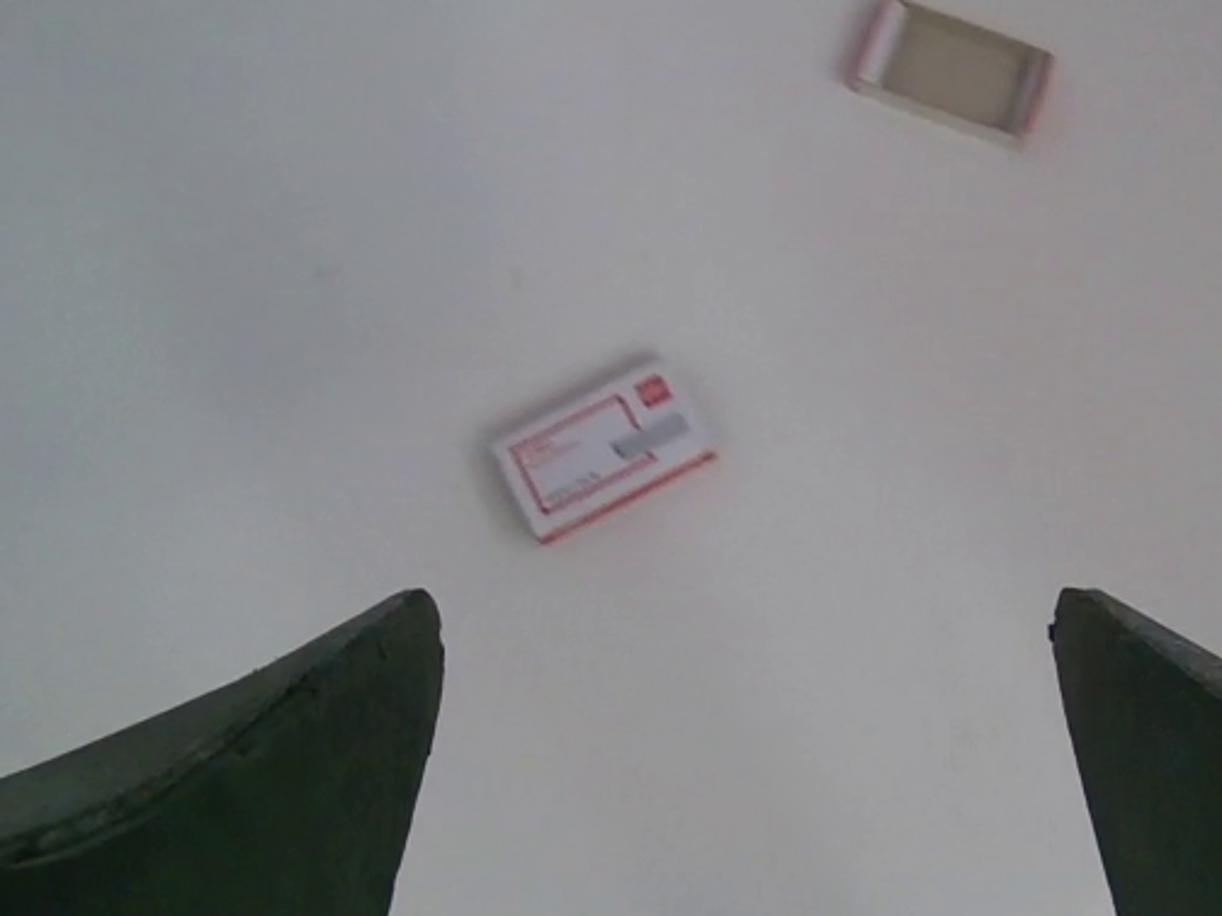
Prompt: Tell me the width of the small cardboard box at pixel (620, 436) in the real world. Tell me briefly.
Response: The small cardboard box at pixel (620, 436): about 0.042 m.

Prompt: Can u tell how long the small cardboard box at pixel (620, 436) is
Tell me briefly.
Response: Estimated 0.068 m.

